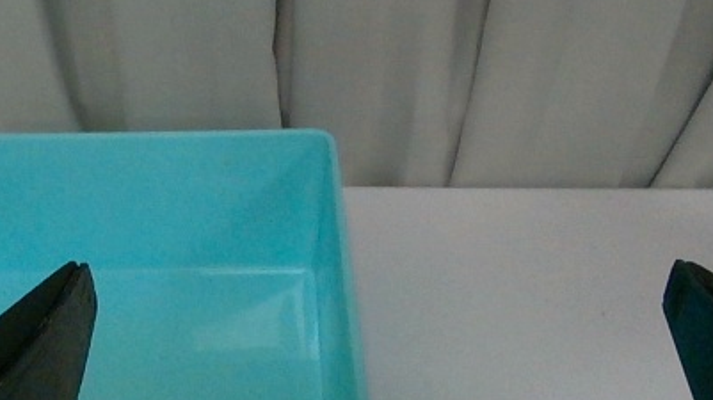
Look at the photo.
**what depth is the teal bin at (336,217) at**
Approx. 13.2 in

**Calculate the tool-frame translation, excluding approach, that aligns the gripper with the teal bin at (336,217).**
0.3 in right; 5.5 in down

